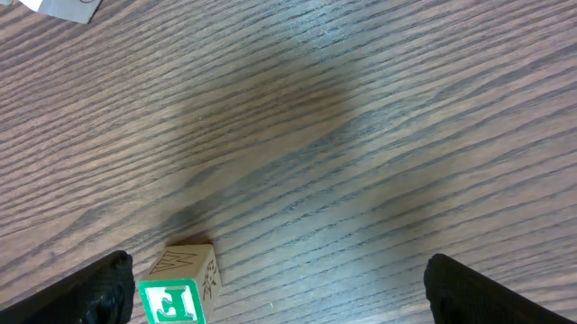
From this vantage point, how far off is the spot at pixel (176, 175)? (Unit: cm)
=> 15.8 cm, roughly.
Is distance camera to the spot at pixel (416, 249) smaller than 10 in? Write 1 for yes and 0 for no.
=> 1
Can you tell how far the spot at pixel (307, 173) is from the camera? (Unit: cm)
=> The camera is 15.4 cm from the spot at pixel (307, 173).
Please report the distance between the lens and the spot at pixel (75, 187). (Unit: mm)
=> About 163 mm.
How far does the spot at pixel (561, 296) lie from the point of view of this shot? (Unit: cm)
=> Depth: 16.6 cm.
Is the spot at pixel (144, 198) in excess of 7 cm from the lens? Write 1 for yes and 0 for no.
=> 1
